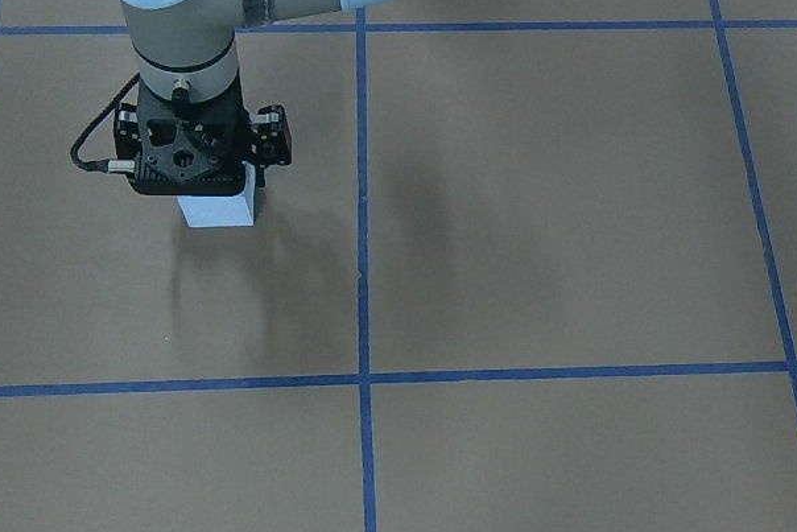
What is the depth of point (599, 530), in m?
0.787
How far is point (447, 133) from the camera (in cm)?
95.3
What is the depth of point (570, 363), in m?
0.850
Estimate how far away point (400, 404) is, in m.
0.826
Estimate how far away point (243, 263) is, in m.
0.879
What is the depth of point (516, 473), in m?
0.804
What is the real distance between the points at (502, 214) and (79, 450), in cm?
45.0
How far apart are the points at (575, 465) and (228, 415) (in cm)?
31.2
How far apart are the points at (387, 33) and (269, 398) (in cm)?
42.5
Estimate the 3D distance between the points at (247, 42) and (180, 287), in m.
0.286
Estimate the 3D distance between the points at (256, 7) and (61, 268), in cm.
38.0
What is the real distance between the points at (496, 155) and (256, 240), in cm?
26.0
